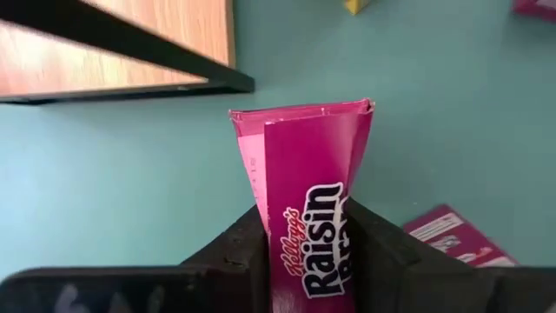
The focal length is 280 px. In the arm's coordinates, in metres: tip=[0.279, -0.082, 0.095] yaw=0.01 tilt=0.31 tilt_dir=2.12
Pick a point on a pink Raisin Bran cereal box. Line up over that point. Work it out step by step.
Pink Raisin Bran cereal box: at (306, 216)
Spot straight below the gripper: (306, 208)
Gap right in the picture: about 0.003 m
Gap up in the picture: about 0.007 m (measured parallel to the ground, though from here the point appears below the landing spot)
Picture right, in the arm's axes = (cos(yaw), sin(yaw)) = (cos(0.01), sin(0.01)) = (1.000, 0.010)
Picture up, in the arm's axes = (-sin(yaw), cos(yaw)) = (-0.010, 1.000)
Move = gap right * picture right + gap up * picture up = 0.003 * (1.000, 0.010) + 0.007 * (-0.010, 1.000) = (0.003, 0.007) m
Goal = tip + move = (0.279, -0.082) + (0.003, 0.007) = (0.282, -0.075) m
Length of the move = sqrt(0.003^2 + 0.007^2) = 0.008 m
Lined up already (within 0.02 m)? 0.008 < 0.02, so yes
